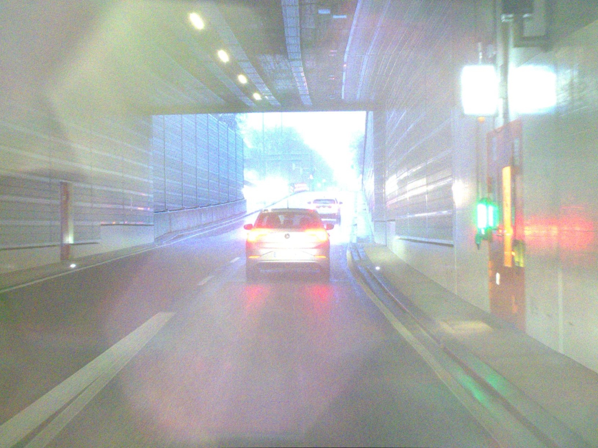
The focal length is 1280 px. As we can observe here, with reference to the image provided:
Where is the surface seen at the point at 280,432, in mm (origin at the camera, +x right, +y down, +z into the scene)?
(-120, 1380, 8528)

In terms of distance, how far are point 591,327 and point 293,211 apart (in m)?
14.0

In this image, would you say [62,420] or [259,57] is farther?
[259,57]

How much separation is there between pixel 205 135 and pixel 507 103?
47.1 m

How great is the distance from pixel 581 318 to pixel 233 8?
13175 millimetres

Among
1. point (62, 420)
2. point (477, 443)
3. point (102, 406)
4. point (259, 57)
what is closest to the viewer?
point (477, 443)

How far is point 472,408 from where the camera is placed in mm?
9485

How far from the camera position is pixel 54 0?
859 inches

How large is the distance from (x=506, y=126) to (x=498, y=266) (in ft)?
6.44

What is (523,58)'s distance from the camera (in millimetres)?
14830

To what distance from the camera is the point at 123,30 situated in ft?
84.2

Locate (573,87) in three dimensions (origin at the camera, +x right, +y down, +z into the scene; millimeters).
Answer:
(2566, -1270, 11933)

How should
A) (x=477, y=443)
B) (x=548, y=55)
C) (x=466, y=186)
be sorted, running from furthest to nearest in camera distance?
(x=466, y=186), (x=548, y=55), (x=477, y=443)

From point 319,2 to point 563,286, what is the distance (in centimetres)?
1161

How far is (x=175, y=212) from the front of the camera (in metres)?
50.2

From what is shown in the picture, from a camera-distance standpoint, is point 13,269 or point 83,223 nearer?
point 13,269

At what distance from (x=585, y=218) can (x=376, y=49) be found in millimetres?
18088

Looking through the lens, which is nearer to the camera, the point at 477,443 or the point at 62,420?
the point at 477,443

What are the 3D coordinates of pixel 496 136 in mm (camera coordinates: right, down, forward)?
(2642, -1157, 17065)

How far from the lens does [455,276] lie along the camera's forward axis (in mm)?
22438

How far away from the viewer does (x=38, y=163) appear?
28.4 metres

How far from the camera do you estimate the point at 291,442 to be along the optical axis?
8.13 m

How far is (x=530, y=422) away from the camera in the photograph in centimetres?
876
